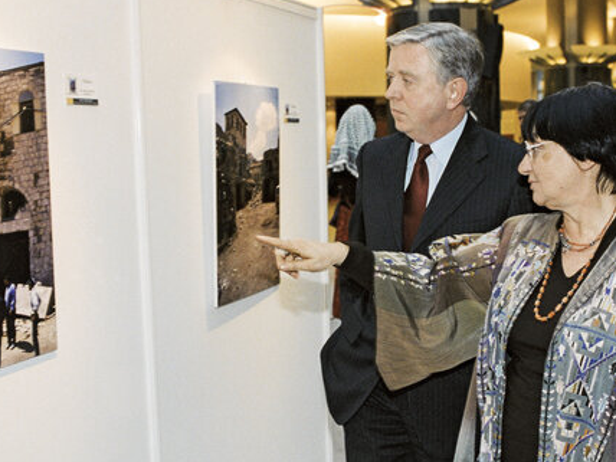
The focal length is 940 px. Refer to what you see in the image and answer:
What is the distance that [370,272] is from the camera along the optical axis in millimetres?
2326

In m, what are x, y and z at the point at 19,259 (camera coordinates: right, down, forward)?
(-0.73, 0.07, 2.36)

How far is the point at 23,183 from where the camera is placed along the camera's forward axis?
2381mm

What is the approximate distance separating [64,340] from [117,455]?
473mm

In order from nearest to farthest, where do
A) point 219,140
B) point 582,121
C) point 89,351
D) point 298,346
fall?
1. point 582,121
2. point 89,351
3. point 219,140
4. point 298,346

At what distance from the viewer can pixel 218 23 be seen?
3322 millimetres

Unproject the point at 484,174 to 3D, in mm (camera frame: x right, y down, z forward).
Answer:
(472, -150, 2525)

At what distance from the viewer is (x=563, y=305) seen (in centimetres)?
194

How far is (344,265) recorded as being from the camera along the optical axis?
2.31 metres

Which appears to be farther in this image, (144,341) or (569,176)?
(144,341)

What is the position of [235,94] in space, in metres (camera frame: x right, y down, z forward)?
(-0.26, -0.49, 3.37)

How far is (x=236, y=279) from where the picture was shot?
343 cm

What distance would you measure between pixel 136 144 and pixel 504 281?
1316mm

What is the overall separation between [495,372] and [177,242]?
1.42 meters

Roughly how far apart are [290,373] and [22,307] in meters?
1.77

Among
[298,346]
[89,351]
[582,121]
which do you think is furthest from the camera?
[298,346]

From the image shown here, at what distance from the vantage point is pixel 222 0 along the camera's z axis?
3.36 meters

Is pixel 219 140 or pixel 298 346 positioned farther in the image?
pixel 298 346

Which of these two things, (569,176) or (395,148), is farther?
(395,148)

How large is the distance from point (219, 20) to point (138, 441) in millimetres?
1474

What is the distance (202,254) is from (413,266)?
1.13m

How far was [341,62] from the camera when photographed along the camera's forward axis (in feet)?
63.8

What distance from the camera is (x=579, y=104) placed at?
1.91m
